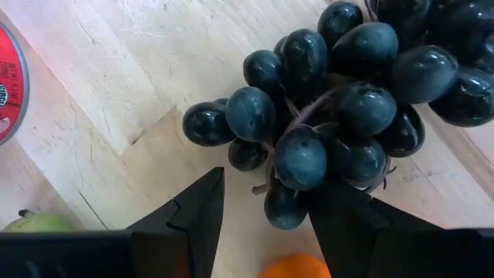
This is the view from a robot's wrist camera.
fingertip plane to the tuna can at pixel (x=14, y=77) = 42 mm
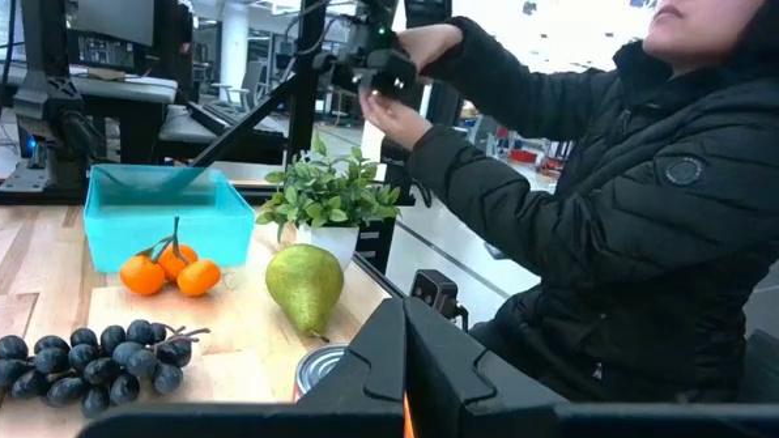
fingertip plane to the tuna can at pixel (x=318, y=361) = 170 mm
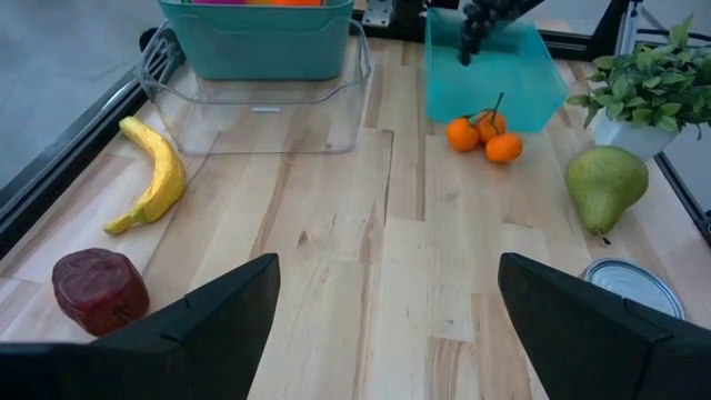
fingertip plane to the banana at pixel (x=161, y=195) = 258 mm
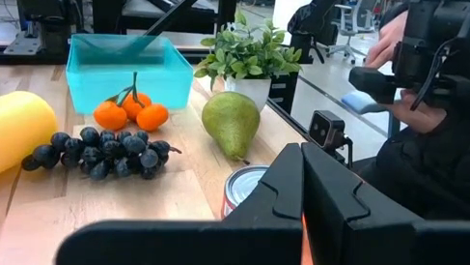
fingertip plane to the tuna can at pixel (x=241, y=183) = 166 mm
